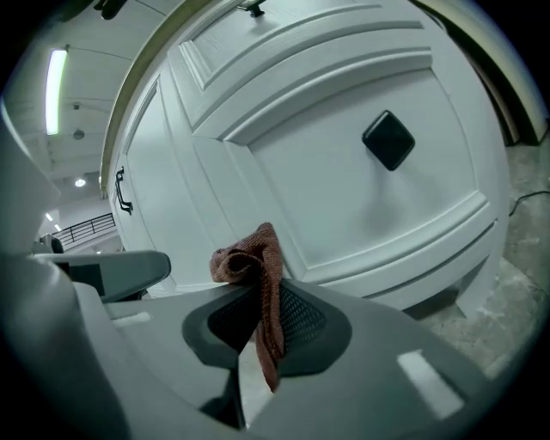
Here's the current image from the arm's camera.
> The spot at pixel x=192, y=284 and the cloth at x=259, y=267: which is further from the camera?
spot at pixel x=192, y=284
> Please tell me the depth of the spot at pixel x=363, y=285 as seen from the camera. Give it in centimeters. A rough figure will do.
9
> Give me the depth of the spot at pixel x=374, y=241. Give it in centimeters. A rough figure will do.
9
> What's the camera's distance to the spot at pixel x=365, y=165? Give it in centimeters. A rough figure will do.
8
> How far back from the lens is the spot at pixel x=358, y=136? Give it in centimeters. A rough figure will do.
8
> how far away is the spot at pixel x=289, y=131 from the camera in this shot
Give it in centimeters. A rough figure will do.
9
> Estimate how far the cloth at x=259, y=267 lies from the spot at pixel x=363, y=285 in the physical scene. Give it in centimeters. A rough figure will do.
9
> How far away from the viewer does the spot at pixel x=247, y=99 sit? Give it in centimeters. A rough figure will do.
9
